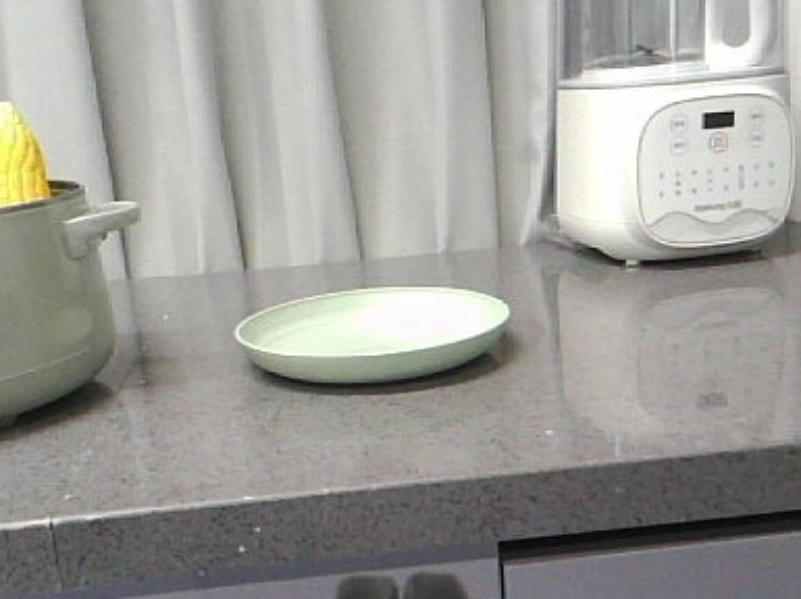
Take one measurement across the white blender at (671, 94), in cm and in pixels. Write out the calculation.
Physical size ≈ 21.5 cm
Edges: (558, 94), (787, 94)
Size in the image = 787 − 558 = 229 px
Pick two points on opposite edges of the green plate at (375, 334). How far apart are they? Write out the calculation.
Physical size ≈ 19.3 cm
Edges: (236, 334), (498, 334)
Size in the image = 498 − 236 = 262 px
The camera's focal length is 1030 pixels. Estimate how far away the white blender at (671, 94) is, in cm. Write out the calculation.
Depth = focal length × physical size / size in the image = 1030 × 21.5 / 229 = 96.7 cm
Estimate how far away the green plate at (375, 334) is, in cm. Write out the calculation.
Depth = focal length × physical size / size in the image = 1030 × 19.3 / 262 = 75.9 cm
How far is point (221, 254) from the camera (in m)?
1.134
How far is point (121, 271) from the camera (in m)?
1.129
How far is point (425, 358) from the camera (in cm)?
67.1
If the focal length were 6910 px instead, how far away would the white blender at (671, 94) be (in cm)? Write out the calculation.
Depth = focal length × physical size / size in the image = 6910 × 21.5 / 229 = 648.8 cm
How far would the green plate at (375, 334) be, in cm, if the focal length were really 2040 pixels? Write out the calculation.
Depth = focal length × physical size / size in the image = 2040 × 19.3 / 262 = 150.3 cm
